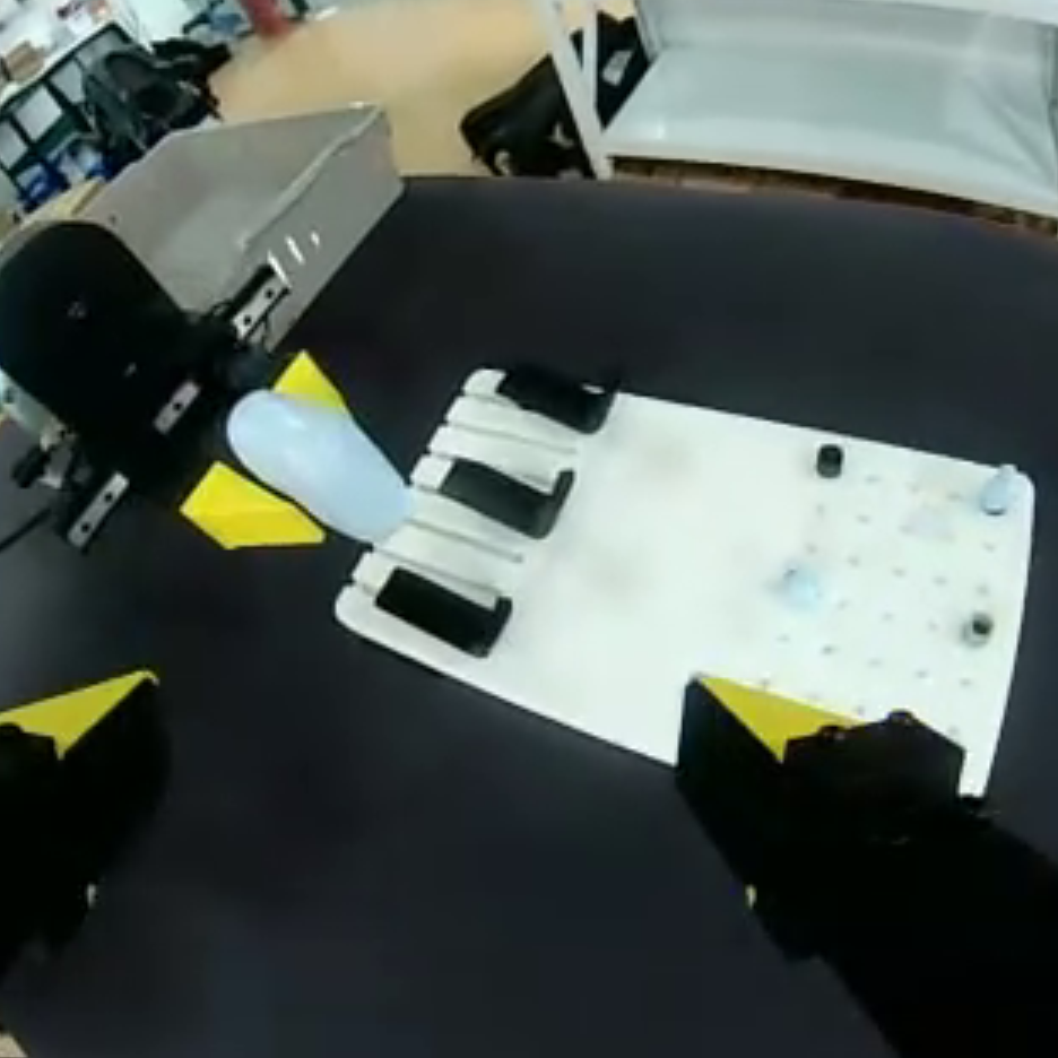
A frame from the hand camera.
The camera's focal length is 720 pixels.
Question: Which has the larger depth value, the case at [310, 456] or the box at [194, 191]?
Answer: The box.

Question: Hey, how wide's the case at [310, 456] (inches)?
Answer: 1.1 in.

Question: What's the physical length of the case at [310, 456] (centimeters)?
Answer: 5.7 cm.

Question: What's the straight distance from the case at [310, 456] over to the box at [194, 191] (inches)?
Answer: 25.3 in.

